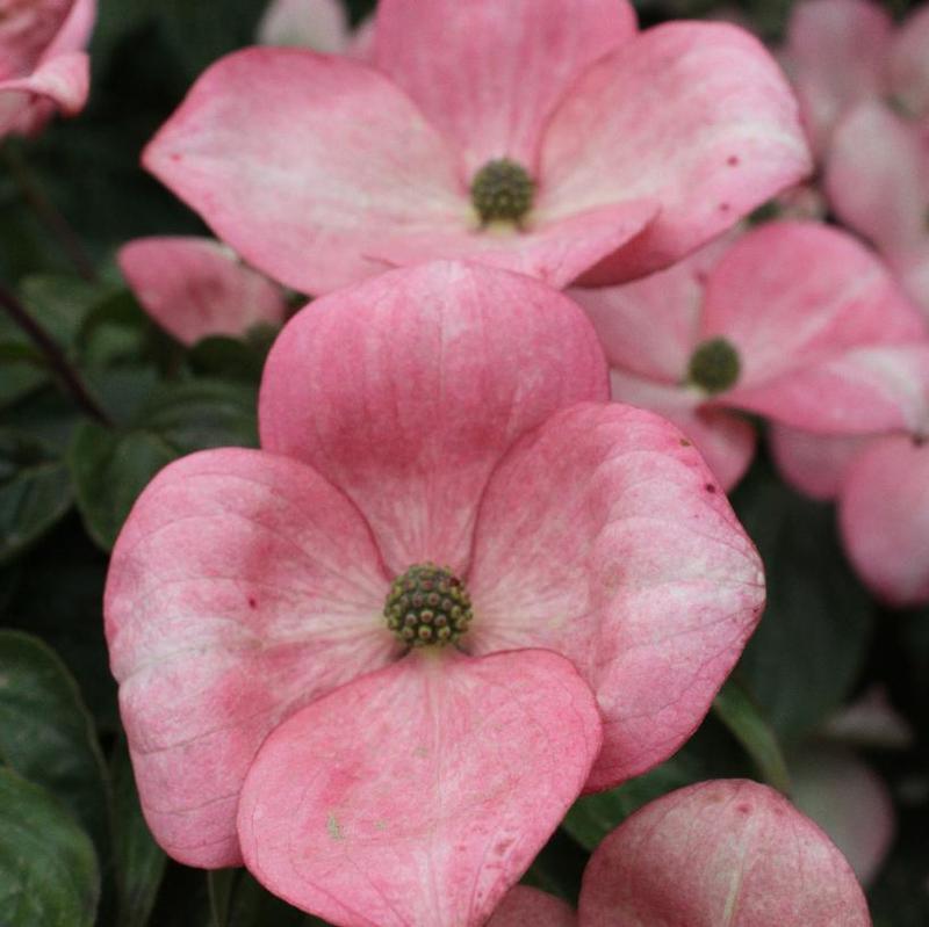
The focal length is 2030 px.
Q1. Work out how long the pink petal with veins at (233, 629) is.
A1. Roughly 4.5 cm.

Q2. What's the camera depth reading for the pink petal with veins at (233, 629)?
A2. Roughly 22.2 cm.

